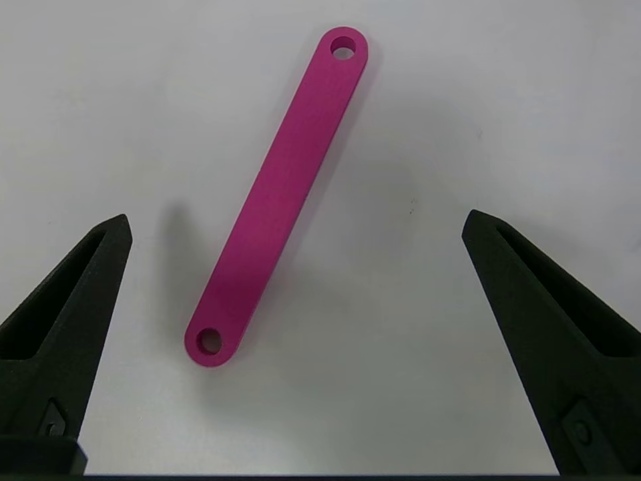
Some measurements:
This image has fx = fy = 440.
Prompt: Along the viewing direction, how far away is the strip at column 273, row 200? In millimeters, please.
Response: Depth: 149 mm.

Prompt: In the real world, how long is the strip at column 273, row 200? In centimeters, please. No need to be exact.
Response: close to 13 cm

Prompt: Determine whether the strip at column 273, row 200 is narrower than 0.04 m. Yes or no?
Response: Yes

